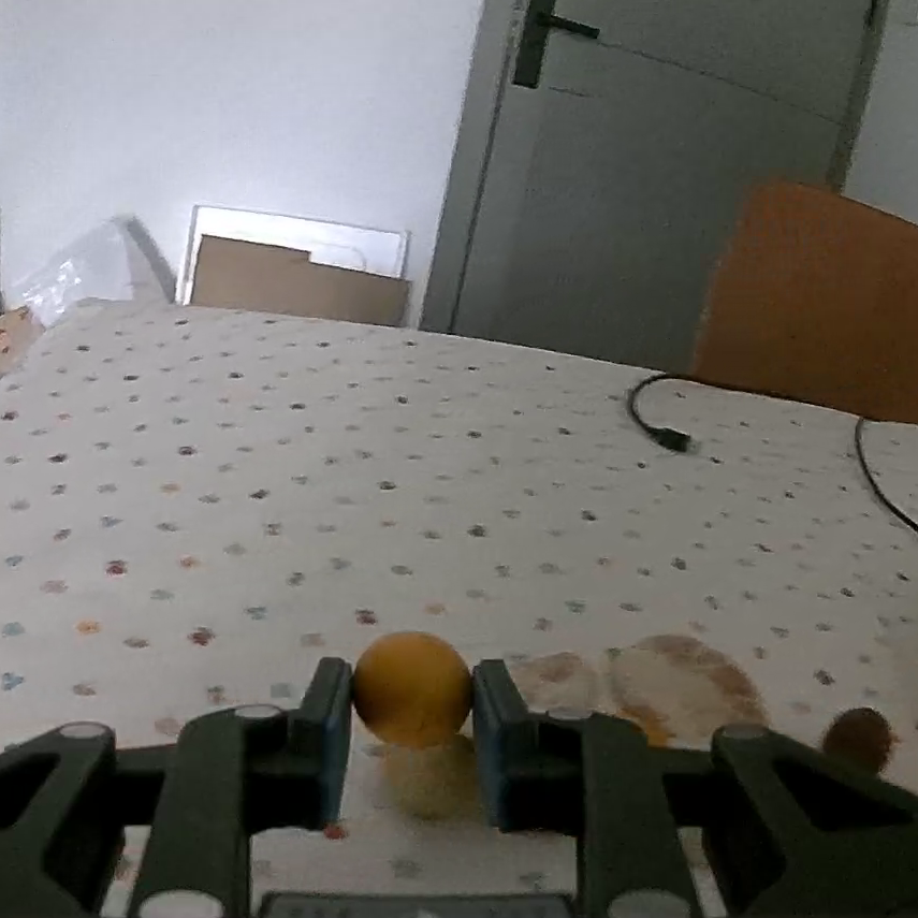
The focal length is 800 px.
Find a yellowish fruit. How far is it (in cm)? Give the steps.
Pixel: (410, 681)
Edge pixels: (412, 632), (412, 747)
Size in pixels = 747 - 632 = 115 px
True size: about 2.1 cm
Distance from the camera = focal length * true size / size in pixels = 800 * 2.1 / 115 = 14.6 cm
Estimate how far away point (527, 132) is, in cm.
150.2
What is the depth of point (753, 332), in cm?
65.6
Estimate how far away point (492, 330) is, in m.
1.716
